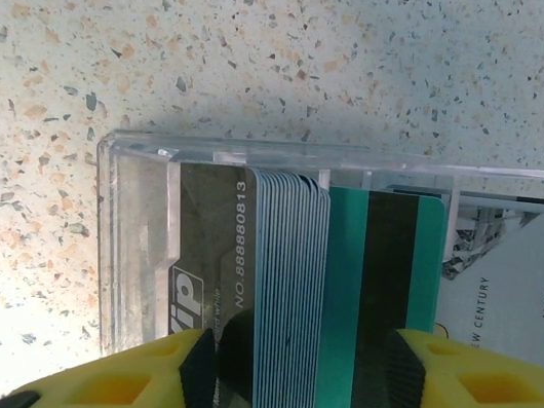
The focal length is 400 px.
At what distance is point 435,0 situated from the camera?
14.9cm

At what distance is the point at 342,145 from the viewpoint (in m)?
0.15

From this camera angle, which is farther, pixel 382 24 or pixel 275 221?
pixel 382 24

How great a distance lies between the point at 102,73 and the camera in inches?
4.72

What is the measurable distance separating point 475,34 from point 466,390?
0.477 ft

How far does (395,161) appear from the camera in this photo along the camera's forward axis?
0.16 meters

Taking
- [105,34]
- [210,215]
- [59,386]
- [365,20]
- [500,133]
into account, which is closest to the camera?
[59,386]

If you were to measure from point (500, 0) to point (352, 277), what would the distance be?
14.2cm

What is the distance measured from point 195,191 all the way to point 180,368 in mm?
38

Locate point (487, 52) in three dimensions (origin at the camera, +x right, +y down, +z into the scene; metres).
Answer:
(0.089, -0.063, 0.160)

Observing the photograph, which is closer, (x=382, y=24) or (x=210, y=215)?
(x=210, y=215)

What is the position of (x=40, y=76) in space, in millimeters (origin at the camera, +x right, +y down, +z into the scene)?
(-65, -36, 115)

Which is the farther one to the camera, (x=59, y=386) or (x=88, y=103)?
(x=88, y=103)

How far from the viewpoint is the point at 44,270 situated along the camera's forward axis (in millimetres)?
125

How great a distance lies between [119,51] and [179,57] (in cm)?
1.7

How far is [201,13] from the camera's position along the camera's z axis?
0.12 meters

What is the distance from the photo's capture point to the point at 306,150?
14.3cm

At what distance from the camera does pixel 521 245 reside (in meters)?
0.10

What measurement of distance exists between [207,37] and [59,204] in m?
0.07

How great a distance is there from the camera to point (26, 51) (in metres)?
0.11

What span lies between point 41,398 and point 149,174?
0.07m

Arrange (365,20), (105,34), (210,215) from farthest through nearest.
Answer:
(365,20) → (105,34) → (210,215)

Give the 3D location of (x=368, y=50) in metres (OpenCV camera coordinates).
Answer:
(0.035, -0.056, 0.144)
